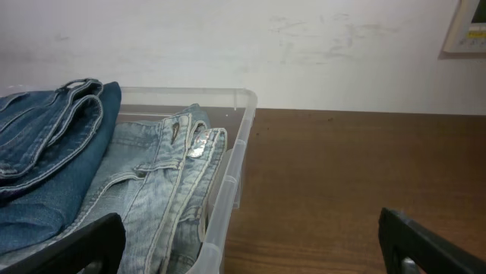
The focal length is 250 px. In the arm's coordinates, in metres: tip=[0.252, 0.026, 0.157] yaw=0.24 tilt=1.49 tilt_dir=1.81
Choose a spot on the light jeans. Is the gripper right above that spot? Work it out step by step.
Light jeans: at (152, 183)
Where the gripper would land: below the picture
Offset right in the picture ≈ -0.085 m
Offset up in the picture ≈ 0.115 m
Picture right, in the arm's axes = (cos(yaw), sin(yaw)) = (cos(0.24), sin(0.24)) = (0.971, 0.238)
Picture up, in the arm's axes = (-sin(yaw), cos(yaw)) = (-0.238, 0.971)
Move = offset right * picture right + offset up * picture up = -0.085 * (0.971, 0.238) + 0.115 * (-0.238, 0.971) = (-0.110, 0.091) m
New position = tip + move = (0.252, 0.026) + (-0.110, 0.091) = (0.142, 0.117) m
Distance to move = sqrt((-0.110)^2 + 0.091^2) = 0.143 m
Lined up (within 0.02 m)? 0.143 >= 0.02, so no
